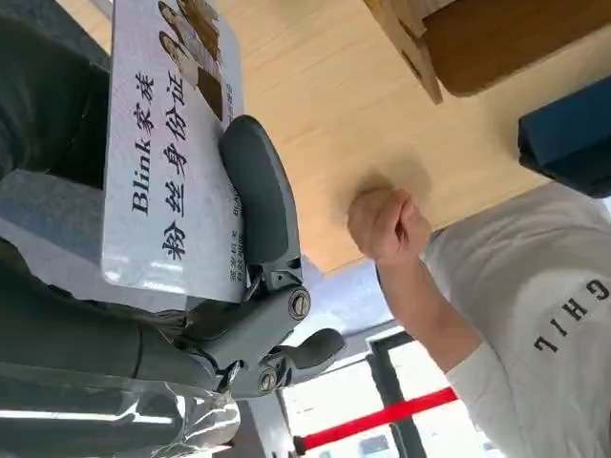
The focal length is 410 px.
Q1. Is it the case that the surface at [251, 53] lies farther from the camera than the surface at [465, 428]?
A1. No

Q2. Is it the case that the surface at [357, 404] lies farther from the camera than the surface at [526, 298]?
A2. Yes

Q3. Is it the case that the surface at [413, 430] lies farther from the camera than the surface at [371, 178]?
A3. Yes

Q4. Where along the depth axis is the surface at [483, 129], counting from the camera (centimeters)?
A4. Approximately 45.1 cm

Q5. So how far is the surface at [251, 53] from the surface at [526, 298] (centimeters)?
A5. Approximately 63.7 cm

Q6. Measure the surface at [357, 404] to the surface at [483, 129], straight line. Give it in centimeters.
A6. Approximately 318.3 cm

